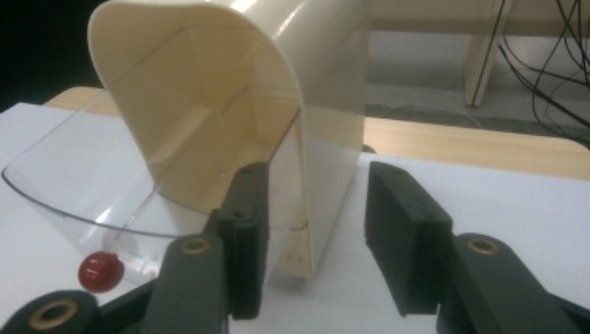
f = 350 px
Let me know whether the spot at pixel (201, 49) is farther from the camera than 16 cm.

yes

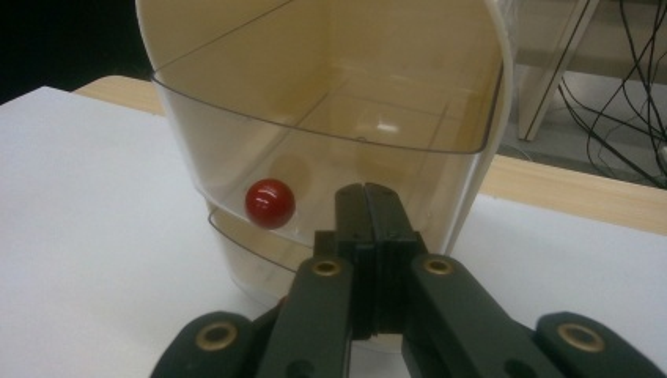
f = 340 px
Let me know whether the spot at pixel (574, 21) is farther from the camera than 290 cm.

no

